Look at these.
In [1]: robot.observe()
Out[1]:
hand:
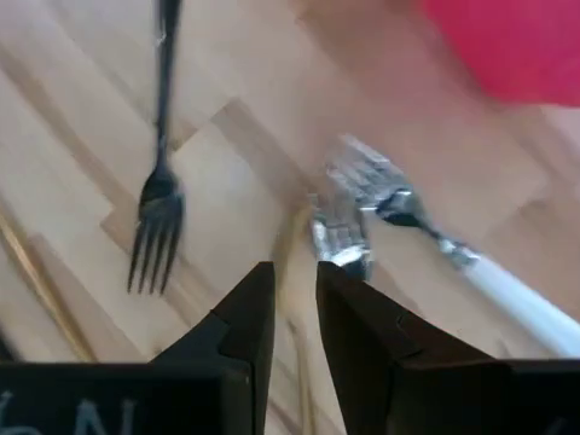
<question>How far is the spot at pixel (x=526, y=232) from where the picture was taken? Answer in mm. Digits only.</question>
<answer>189</answer>
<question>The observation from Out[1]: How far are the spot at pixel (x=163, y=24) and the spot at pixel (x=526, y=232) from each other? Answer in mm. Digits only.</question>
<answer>203</answer>
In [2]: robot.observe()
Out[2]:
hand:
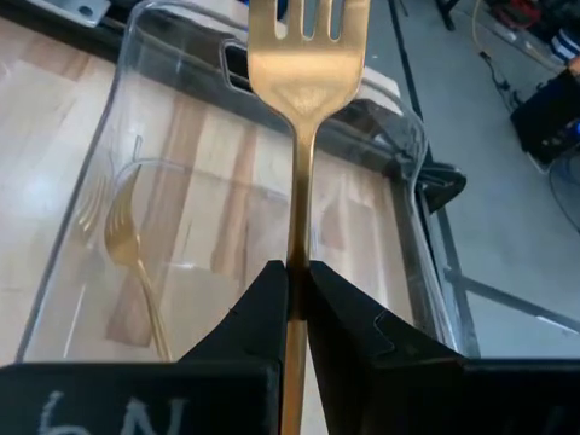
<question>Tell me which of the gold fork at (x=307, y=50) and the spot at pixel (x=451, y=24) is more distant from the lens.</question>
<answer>spot at pixel (x=451, y=24)</answer>
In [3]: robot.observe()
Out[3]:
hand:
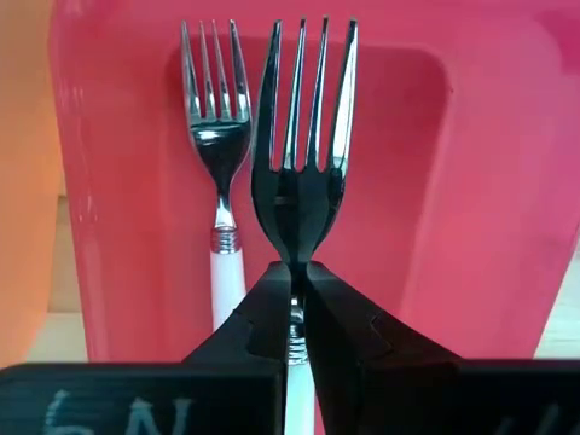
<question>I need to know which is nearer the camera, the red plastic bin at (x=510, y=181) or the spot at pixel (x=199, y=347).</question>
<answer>spot at pixel (x=199, y=347)</answer>
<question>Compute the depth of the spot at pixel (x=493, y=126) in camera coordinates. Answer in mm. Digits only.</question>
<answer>160</answer>
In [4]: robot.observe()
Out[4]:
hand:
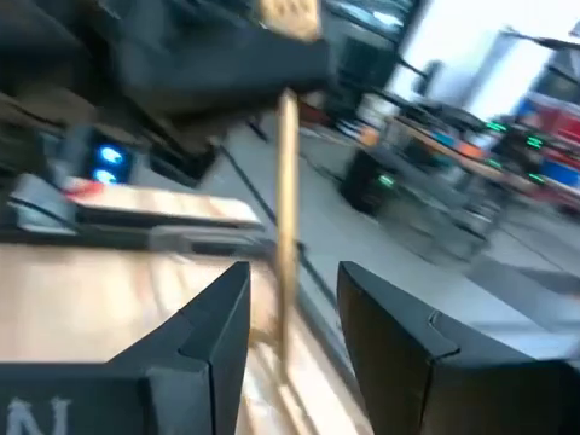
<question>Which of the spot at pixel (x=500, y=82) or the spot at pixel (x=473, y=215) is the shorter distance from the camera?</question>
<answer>spot at pixel (x=473, y=215)</answer>
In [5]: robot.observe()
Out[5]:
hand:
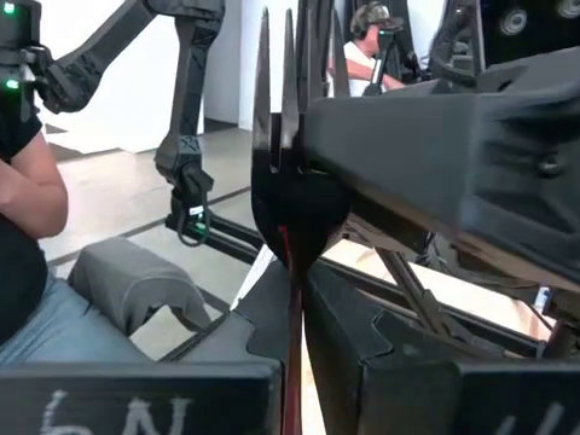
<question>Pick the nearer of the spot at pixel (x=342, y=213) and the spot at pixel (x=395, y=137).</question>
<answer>spot at pixel (x=395, y=137)</answer>
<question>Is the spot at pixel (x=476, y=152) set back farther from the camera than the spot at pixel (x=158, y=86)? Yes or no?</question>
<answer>No</answer>
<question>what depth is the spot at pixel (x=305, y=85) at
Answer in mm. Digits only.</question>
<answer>96</answer>
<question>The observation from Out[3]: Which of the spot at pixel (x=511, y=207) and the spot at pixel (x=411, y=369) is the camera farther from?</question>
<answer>spot at pixel (x=511, y=207)</answer>
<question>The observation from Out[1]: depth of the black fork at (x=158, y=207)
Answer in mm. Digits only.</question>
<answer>201</answer>
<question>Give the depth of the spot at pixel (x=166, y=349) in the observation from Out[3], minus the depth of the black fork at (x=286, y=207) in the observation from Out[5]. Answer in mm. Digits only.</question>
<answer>87</answer>
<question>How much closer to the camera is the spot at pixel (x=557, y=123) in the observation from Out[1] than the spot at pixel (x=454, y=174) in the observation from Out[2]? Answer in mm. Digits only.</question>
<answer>181</answer>
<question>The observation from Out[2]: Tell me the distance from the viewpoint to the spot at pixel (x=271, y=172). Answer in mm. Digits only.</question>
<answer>312</answer>
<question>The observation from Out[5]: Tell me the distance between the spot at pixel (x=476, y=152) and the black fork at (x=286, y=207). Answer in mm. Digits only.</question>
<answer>42</answer>
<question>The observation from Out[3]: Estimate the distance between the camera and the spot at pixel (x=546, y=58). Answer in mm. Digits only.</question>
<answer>152</answer>
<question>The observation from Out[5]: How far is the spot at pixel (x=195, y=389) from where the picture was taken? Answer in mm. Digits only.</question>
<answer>33</answer>
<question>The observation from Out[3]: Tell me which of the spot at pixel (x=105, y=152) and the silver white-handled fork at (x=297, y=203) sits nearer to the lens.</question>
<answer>silver white-handled fork at (x=297, y=203)</answer>
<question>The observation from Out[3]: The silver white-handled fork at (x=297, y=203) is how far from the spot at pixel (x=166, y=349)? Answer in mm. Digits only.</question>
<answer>122</answer>
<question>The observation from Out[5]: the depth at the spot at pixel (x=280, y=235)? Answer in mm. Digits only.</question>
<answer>98</answer>
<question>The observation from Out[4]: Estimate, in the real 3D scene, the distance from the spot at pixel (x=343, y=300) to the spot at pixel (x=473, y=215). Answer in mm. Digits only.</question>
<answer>3805</answer>
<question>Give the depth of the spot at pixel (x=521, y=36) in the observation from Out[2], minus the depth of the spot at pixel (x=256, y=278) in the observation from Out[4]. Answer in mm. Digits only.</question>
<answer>3702</answer>
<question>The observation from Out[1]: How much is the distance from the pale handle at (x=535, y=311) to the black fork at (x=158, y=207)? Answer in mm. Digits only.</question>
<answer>190</answer>
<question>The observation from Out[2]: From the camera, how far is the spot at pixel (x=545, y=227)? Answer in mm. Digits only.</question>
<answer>2392</answer>
